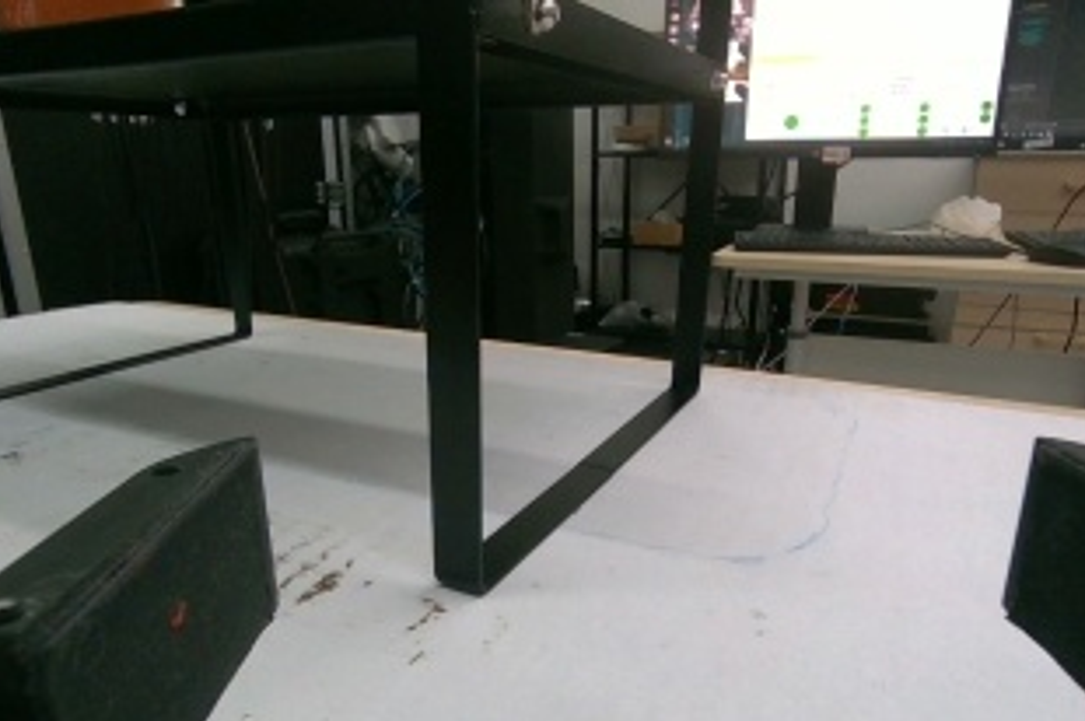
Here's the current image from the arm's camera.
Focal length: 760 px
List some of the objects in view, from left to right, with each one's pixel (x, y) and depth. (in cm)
- black metal stand: [467, 558], 19.9 cm
- black keyboard: [764, 236], 138.3 cm
- computer monitor: [820, 85], 138.3 cm
- crumpled white tissue: [974, 215], 132.8 cm

